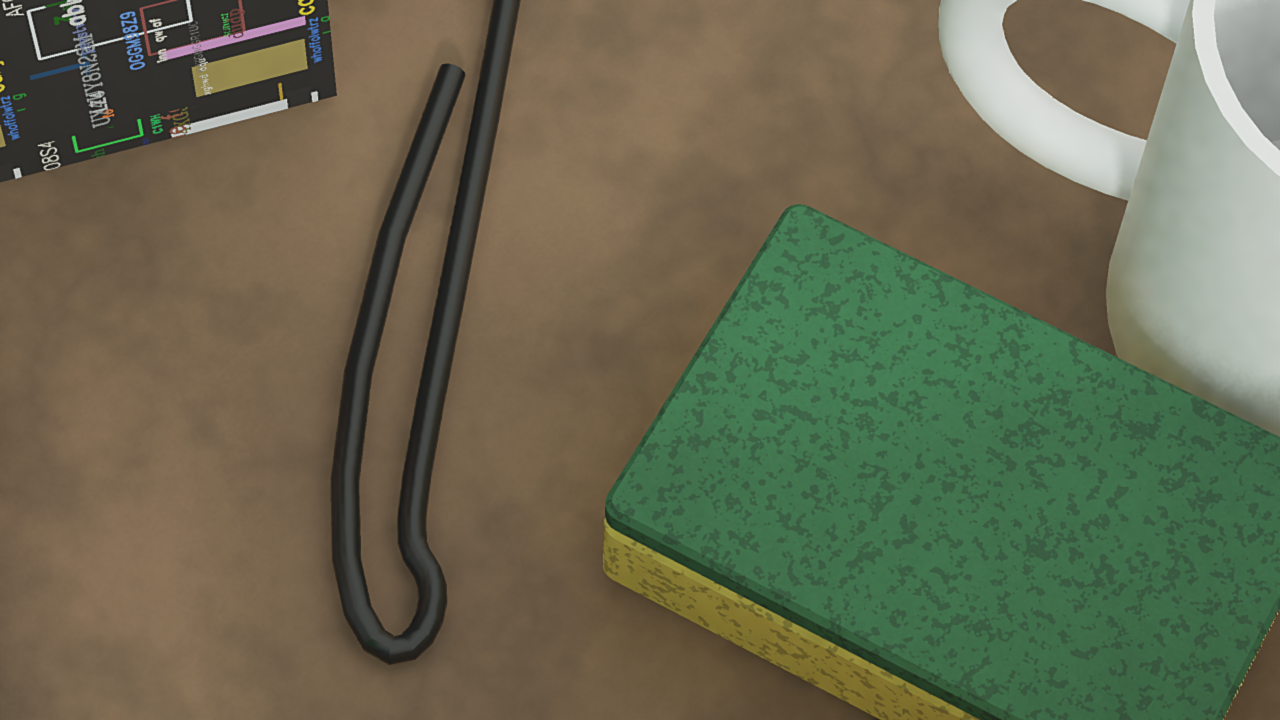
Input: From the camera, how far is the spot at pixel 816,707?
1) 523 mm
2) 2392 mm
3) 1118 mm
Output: 1
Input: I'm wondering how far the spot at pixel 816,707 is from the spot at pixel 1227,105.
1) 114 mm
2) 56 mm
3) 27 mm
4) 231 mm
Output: 1
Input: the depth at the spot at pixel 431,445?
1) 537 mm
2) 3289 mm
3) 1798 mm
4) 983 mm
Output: 1
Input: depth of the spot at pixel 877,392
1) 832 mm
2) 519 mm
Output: 2
